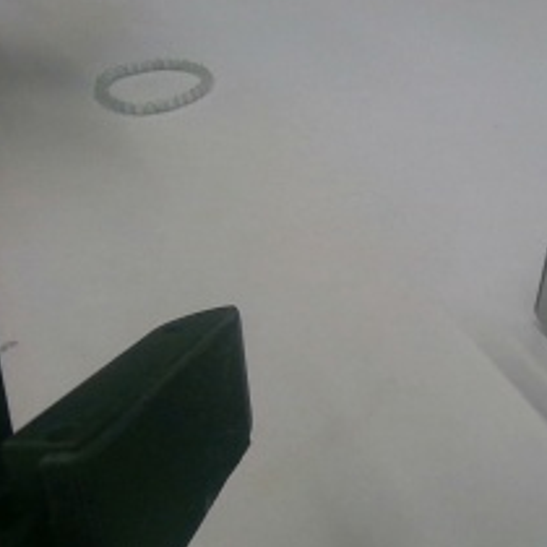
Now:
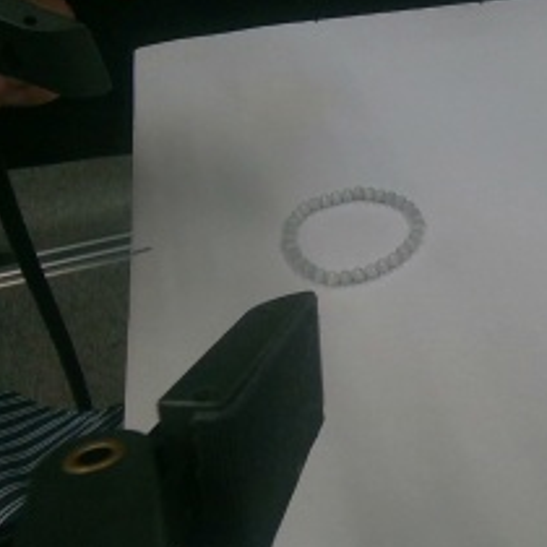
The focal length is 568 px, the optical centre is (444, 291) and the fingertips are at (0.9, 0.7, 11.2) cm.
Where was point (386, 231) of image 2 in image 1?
[183, 83]
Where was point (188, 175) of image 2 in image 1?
[1, 64]
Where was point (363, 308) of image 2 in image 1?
[169, 128]
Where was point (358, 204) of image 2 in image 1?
[158, 72]
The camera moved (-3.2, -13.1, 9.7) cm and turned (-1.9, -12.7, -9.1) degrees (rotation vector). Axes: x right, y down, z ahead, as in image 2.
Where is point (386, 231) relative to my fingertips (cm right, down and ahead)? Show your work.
In image 1: (183, 83)
Lens distortion: small
Corrected for the turn = (183, 83) rotated by (1.9, 12.7, 9.1) degrees = (355, 49)
Disparity in y = 49 − 231 = -182 px
Pixels from centre = 49 − 291 = -242 px
Depth = (focal length × move down − pixels from centre × move ahead) / disparity = (568 × (-13.1) − (-242) × 9.7) / (-182) = (-7440.8 − (-2347.4)) / (-182) = -5093.4 / (-182) = 28.0 cm
Right of the camera = (x − centre x) × depth / focal length = (386 − 444) × 28.0 / 568 = -2.9 cm
Down from the camera = (y − centre y) × depth / focal length = (231 − 291) × 28.0 / 568 = -3.0 cm
Offset = (right, down, depth) − fingertips = (-2.9, -3.0, 28.0) − (0.9, 0.7, 11.2) = (-3.8, -3.7, 16.8) cm
Between the fingers? no
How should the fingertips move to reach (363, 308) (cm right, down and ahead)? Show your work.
In image 1: (169, 128)
Lens distortion: small
Corrected for the turn = (169, 128) rotated by (1.9, 12.7, 9.1) degrees = (337, 90)
Disparity in y = 90 − 308 = -218 px
Pixels from centre = 90 − 291 = -201 px
Depth = (focal length × move down − pixels from centre × move ahead) / disparity = (568 × (-13.1) − (-201) × 9.7) / (-218) = (-7440.8 − (-1949.7)) / (-218) = -5491.1 / (-218) = 25.2 cm
Right of the camera = (x − centre x) × depth / focal length = (363 − 444) × 25.2 / 568 = -3.6 cm
Down from the camera = (y − centre y) × depth / focal length = (308 − 291) × 25.2 / 568 = 0.8 cm
Offset = (right, down, depth) − fingertips = (-3.6, 0.8, 25.2) − (0.9, 0.7, 11.2) = (-4.5, 0.1, 14.0) cm
Between the fingers? no
